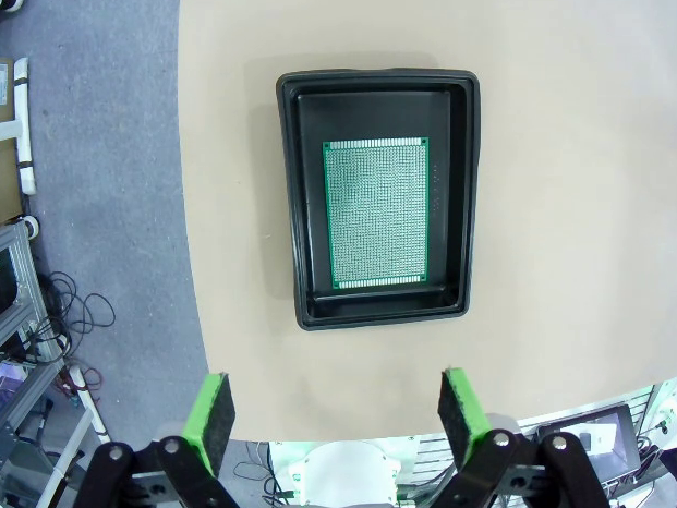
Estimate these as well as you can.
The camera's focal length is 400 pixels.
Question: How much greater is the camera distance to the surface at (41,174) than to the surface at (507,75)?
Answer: 80.1 centimeters

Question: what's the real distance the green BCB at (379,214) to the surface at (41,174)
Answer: 133.5 centimeters

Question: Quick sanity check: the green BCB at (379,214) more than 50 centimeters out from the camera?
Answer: no

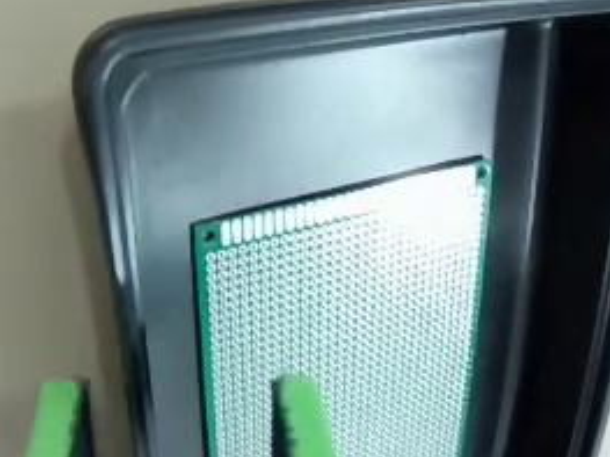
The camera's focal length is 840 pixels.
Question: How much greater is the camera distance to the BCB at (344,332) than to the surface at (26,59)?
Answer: 6.2 centimeters

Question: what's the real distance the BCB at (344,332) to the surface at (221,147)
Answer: 6.2 centimeters

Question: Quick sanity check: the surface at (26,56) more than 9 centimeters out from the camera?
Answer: yes

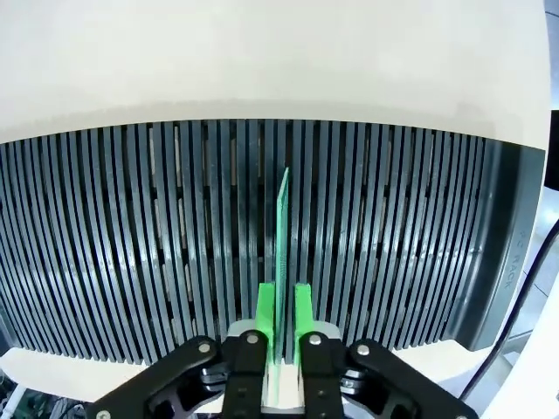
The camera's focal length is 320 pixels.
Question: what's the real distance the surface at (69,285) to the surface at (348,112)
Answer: 22.9 centimeters

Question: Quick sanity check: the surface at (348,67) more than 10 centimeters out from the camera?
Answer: yes

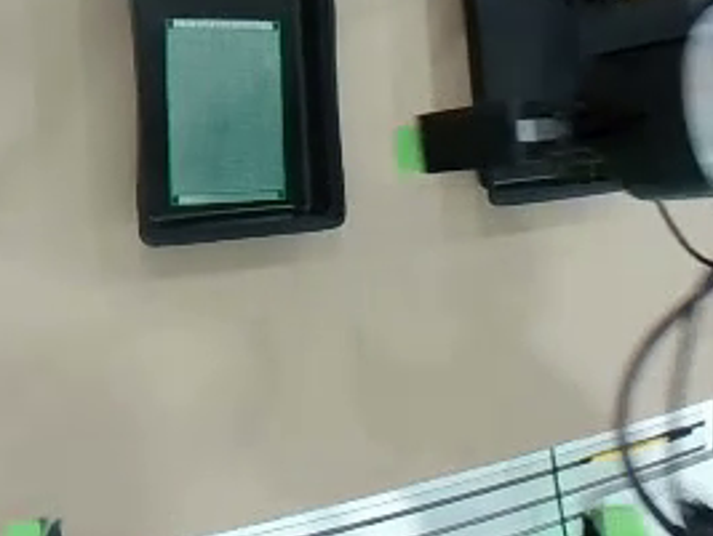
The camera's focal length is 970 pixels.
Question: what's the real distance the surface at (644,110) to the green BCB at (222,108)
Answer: 31.6 centimeters

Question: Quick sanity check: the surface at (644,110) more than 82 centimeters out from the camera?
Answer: no

